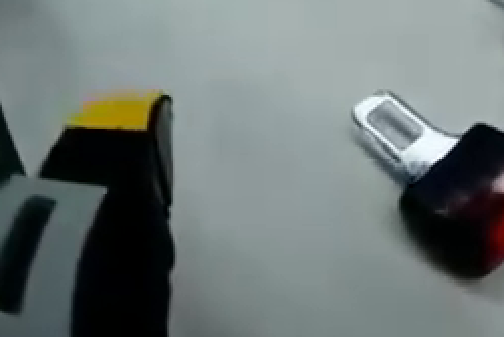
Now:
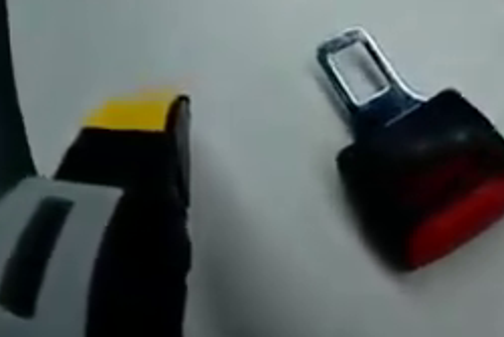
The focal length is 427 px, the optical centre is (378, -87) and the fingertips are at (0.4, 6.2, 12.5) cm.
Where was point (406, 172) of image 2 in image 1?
[462, 194]
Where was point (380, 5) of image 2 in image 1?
[386, 63]
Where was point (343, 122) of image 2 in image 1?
[390, 168]
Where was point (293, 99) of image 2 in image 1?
[337, 158]
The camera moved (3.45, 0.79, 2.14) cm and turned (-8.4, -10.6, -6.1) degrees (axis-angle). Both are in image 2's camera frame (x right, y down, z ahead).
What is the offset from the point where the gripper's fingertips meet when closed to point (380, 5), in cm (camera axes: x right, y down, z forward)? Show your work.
Match in image 1: (386, 63)
Lens distortion: small
Without the rotation = (386, 63) rotated by (8.4, 10.6, 6.1) degrees = (452, 2)
Disparity in x = 452 - 380 = 72 px
Pixels from centre = 452 - 378 = 74 px
Depth = (focal length · move right - pixels from centre · move ahead) / disparity = (427 · 3.45 - 74 · 2.14) / 72 = (1473.15 - 158.36) / 72 = 1314.79 / 72 = 18.3 cm
Right of the camera = (x - centre x) · depth / focal length = (380 - 378) · 18.3 / 427 = 0.1 cm
Down from the camera = (y - centre y) · depth / focal length = (5 - (-87)) · 18.3 / 427 = 3.9 cm
From the fingertips = (right, down, depth) - fingertips = (0.1, 3.9, 18.3) - (0.4, 6.2, 12.5) = (-0.3, -2.3, 5.8) cm
Between the fingers? no
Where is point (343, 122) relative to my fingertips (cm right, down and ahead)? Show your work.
Match in image 1: (390, 168)
Lens distortion: significant, but it mostly cancels in the depth
Without the rotation = (390, 168) rotated by (8.4, 10.6, 6.1) degrees = (444, 97)
Disparity in x = 444 - 343 = 101 px
Pixels from centre = 444 - 378 = 66 px
Depth = (focal length · move right - pixels from centre · move ahead) / disparity = (427 · 3.45 - 66 · 2.14) / 101 = (1473.15 - 141.24) / 101 = 1331.91 / 101 = 13.2 cm
Right of the camera ≈ -1.2 cm
Down from the camera ≈ 7.1 cm
From the fingertips = (right, down, depth) - fingertips = (-1.2, 7.1, 13.2) - (0.4, 6.2, 12.5) = (-1.6, 0.9, 0.7) cm
Between the fingers? maybe
